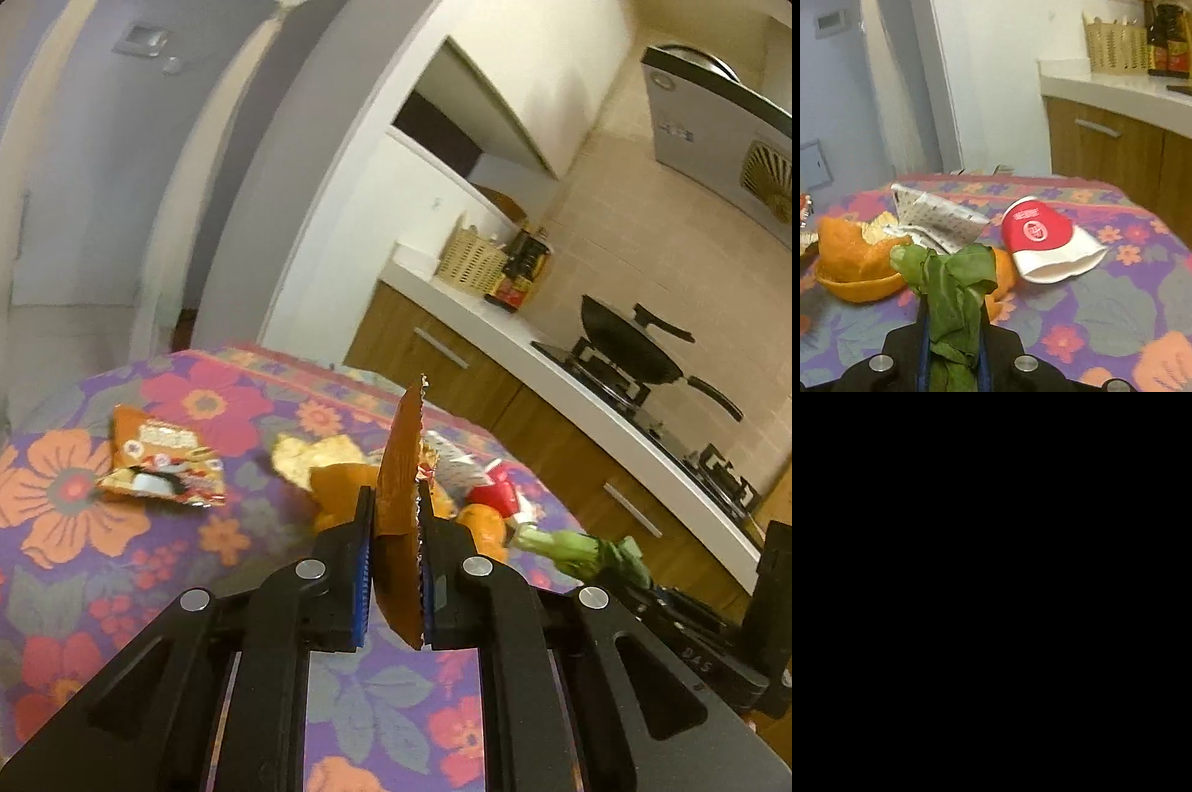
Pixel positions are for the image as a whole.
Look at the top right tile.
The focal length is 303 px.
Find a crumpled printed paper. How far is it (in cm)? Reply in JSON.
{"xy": [940, 219], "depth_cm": 26.8}
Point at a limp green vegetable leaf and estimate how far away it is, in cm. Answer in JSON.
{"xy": [953, 287], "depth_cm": 10.5}
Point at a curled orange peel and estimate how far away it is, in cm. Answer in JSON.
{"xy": [857, 258], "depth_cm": 23.4}
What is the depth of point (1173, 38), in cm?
58.7
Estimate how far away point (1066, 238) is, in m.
0.249
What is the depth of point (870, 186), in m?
2.245
